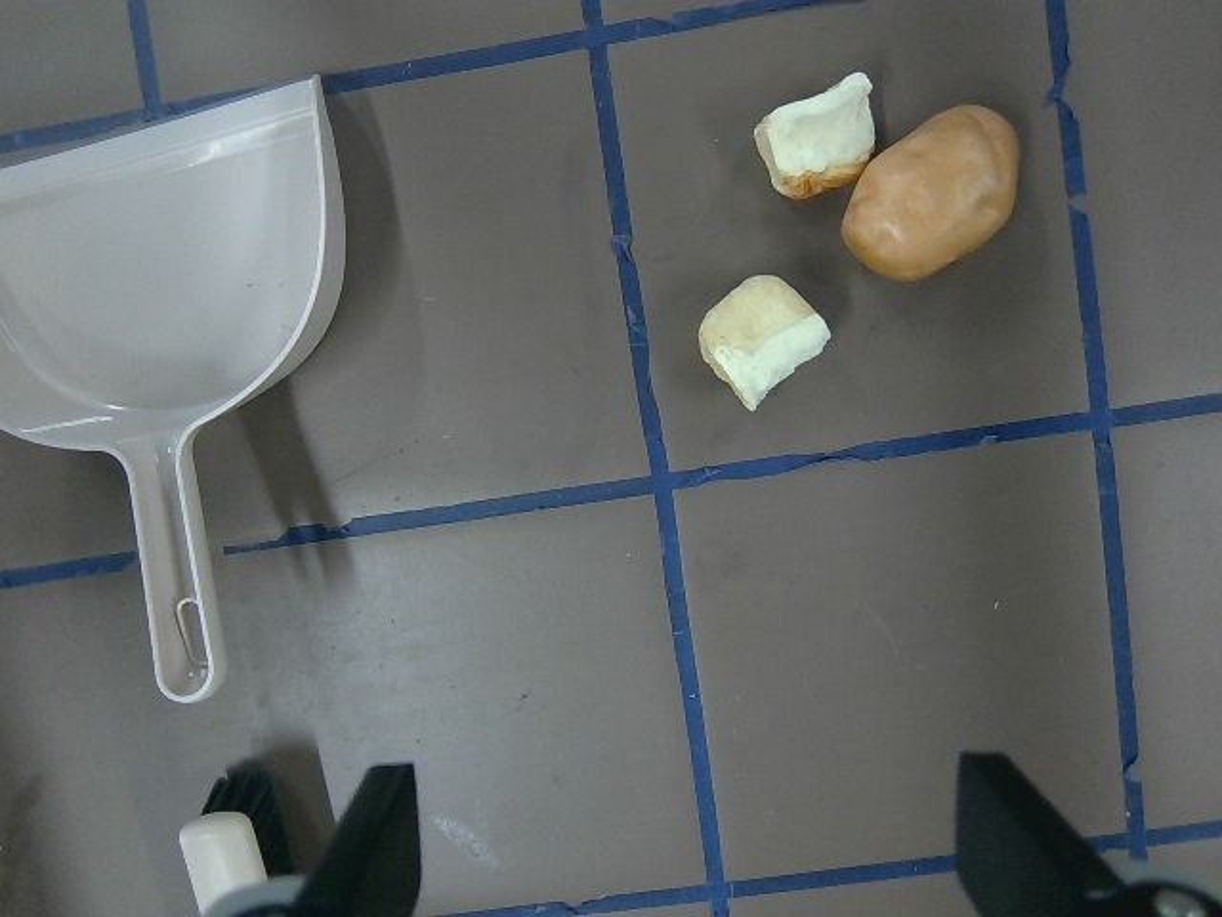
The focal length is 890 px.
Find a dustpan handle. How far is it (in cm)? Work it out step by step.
Position in the image: (176, 564)
Edge pixels: (154, 439), (193, 700)
Span in pixels = √((193 − 154)² + (700 − 439)²) = 264 px
Physical span ≈ 12.6 cm
Depth = focal length × physical span / span in pixels = 890 × 12.6 / 264 = 42.5 cm
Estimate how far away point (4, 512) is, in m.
0.506
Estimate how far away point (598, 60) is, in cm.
46.9
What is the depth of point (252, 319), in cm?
48.6
